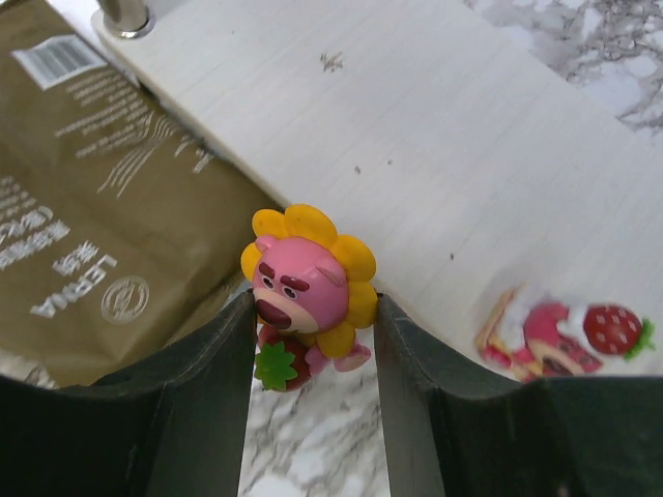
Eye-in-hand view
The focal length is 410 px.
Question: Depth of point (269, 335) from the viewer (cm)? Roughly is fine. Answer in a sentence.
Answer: It's 14 centimeters away.

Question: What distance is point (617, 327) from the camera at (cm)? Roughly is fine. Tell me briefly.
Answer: Somewhere near 16 centimeters.

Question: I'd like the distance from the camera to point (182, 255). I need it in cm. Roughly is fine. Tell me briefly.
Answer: Close to 24 centimeters.

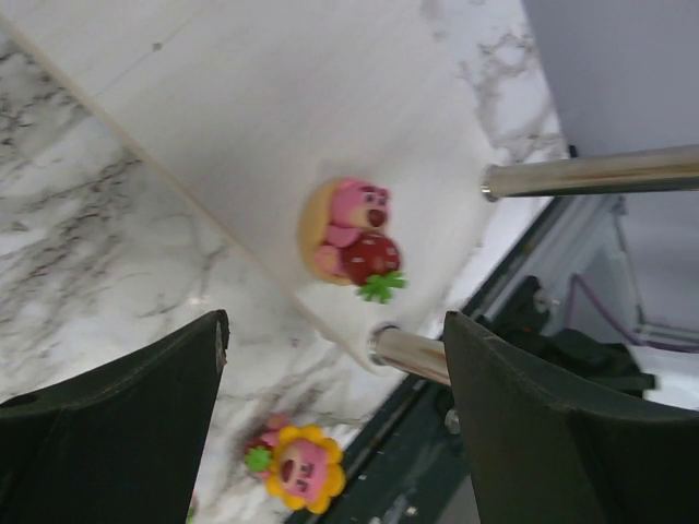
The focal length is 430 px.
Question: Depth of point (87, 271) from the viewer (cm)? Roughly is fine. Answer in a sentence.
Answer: It's 24 centimeters away.

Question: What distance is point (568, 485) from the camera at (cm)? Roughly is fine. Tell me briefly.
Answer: Somewhere near 6 centimeters.

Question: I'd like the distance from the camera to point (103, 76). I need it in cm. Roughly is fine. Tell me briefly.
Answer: Close to 18 centimeters.

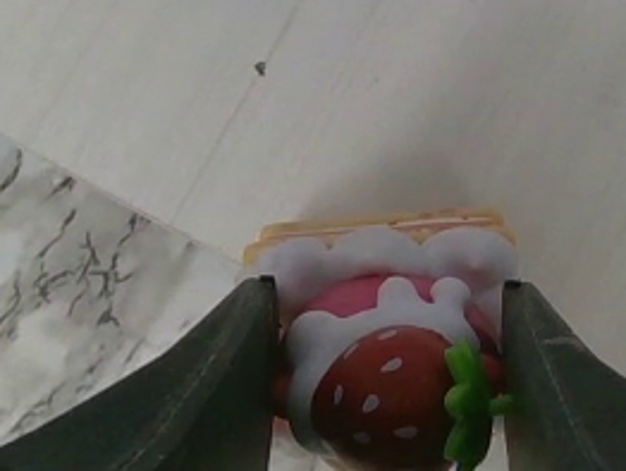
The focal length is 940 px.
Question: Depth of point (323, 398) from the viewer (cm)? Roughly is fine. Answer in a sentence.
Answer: It's 14 centimeters away.

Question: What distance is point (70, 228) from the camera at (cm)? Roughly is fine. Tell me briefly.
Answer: Somewhere near 27 centimeters.

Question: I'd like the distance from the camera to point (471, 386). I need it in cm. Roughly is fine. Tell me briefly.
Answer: Close to 13 centimeters.

